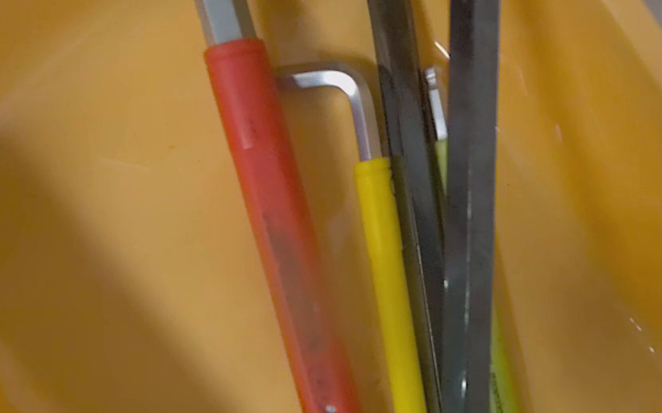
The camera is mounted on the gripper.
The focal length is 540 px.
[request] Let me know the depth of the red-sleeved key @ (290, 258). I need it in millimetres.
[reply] 140
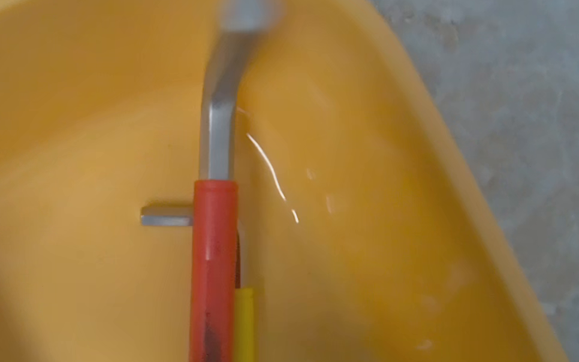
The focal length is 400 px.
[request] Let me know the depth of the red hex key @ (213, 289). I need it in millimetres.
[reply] 118
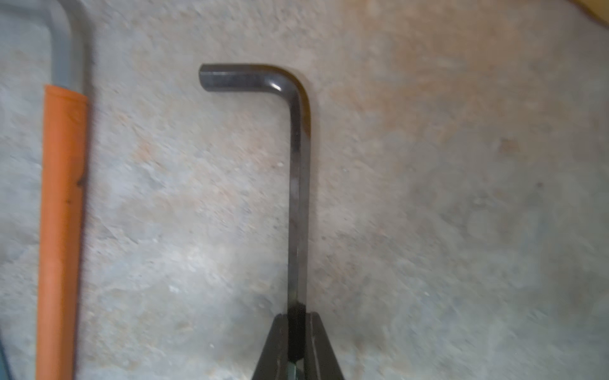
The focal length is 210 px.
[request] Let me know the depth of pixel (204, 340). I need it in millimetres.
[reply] 103
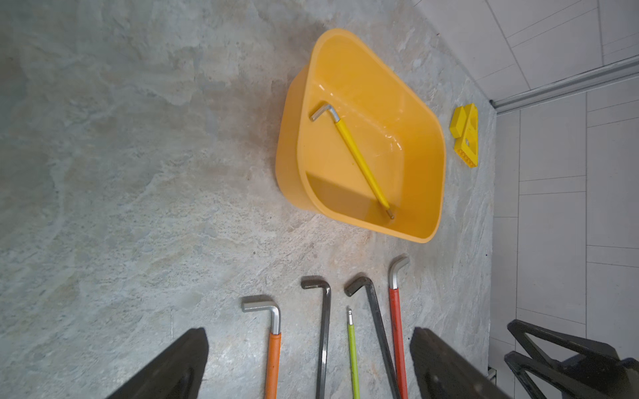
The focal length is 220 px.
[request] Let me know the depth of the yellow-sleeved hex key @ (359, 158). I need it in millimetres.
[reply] 289
